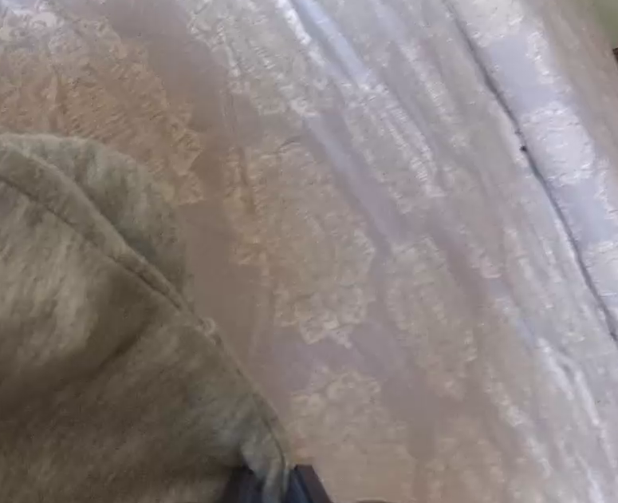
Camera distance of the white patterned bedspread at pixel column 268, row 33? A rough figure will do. 0.31 m
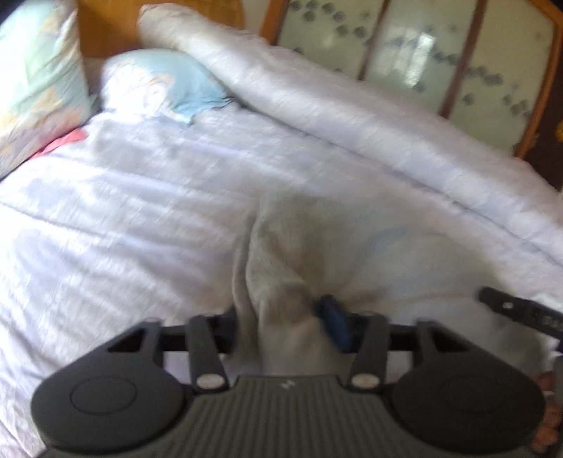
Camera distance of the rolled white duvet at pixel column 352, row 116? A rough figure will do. 0.46 m
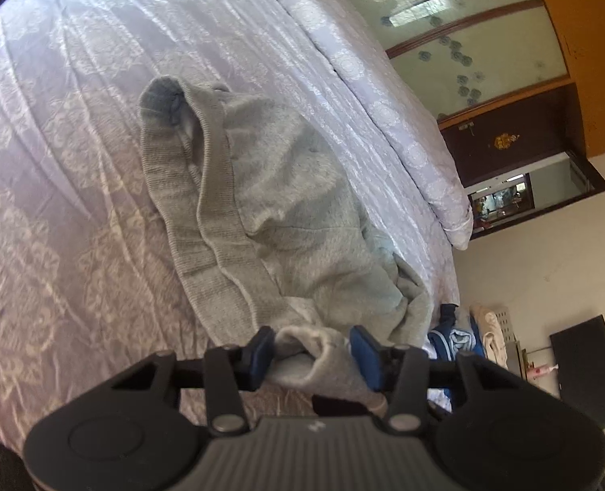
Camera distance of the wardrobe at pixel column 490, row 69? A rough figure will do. 1.64 m
